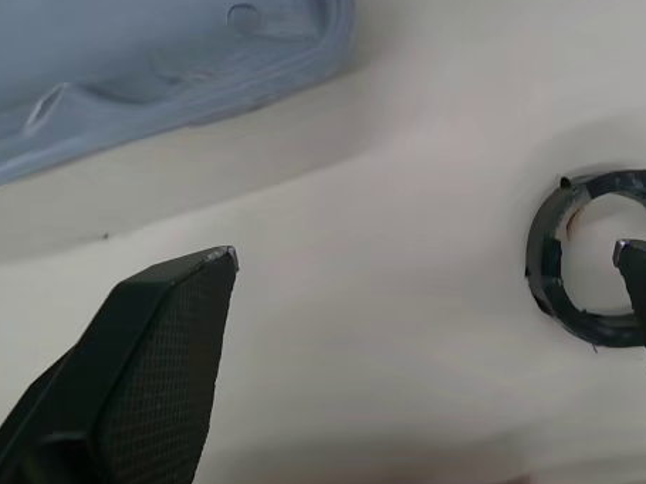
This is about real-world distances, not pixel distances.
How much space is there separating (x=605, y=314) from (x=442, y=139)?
0.059 meters

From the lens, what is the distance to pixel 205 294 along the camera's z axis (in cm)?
8.9

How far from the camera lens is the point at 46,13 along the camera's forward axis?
12.6cm

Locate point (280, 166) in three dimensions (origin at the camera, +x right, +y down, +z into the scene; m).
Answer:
(-0.010, -0.017, 0.130)

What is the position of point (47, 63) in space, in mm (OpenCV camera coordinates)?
(-60, -39, 126)

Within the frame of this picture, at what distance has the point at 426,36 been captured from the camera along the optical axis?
128 millimetres

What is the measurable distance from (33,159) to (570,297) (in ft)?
0.404

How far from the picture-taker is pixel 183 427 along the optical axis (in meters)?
0.080

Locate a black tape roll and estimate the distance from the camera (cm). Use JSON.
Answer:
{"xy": [545, 263], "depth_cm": 12.9}

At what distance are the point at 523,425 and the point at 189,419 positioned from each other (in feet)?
0.292

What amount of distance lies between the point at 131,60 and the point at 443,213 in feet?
0.258

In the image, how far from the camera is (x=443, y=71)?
5.05 inches

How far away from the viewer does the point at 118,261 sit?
13.2cm

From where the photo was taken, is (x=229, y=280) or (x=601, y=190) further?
(x=601, y=190)

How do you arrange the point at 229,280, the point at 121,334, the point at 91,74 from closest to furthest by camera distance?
1. the point at 121,334
2. the point at 229,280
3. the point at 91,74

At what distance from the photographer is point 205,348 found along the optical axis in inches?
3.52

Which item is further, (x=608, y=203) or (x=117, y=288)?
(x=608, y=203)

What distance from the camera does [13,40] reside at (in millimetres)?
126
